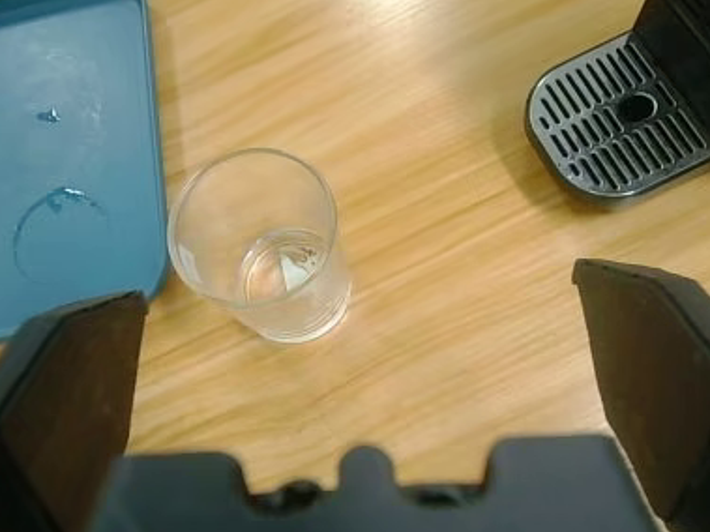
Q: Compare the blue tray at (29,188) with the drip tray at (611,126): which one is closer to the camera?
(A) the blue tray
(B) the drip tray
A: B
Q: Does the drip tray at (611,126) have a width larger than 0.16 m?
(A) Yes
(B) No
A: B
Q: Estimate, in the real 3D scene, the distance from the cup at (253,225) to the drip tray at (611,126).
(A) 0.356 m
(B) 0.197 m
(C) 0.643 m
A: B
